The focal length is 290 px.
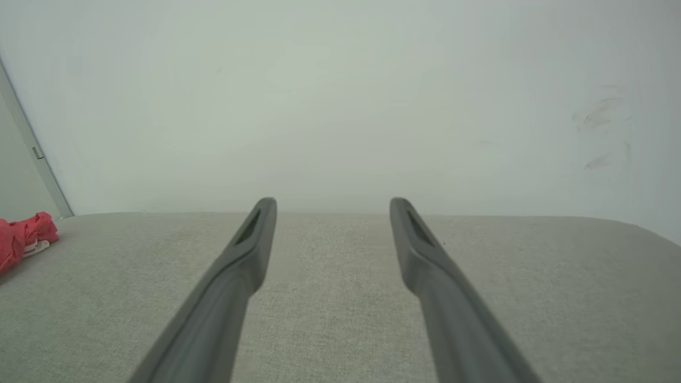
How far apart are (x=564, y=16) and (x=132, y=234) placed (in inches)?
32.08

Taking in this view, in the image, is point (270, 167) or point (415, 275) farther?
point (270, 167)

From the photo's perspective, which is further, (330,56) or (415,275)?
(330,56)

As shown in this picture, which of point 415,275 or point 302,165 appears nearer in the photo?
point 415,275

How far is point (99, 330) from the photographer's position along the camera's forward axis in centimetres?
27.2

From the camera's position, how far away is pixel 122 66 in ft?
2.088

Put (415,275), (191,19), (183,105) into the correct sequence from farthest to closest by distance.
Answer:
(183,105) → (191,19) → (415,275)

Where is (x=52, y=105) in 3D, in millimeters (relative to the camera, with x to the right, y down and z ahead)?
(-776, -233, 709)

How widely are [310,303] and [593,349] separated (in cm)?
24.5

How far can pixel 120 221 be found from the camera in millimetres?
523

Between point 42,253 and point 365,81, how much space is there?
2.076 feet

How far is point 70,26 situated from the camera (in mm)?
616

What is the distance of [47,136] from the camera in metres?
0.755

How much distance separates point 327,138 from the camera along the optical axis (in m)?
0.626

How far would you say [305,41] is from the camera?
55.6 cm

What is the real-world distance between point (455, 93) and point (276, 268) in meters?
0.458

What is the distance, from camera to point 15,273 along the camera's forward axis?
1.220 ft

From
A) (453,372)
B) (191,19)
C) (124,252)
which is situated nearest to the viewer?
(453,372)

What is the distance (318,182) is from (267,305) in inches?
16.02

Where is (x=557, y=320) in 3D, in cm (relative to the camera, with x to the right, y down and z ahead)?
(19.4, 11.6, 25.7)

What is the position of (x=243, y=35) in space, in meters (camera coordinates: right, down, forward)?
(-0.198, -0.318, 0.570)

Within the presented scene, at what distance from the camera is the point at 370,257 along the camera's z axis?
1.159 ft

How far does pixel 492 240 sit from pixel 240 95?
1.821 ft
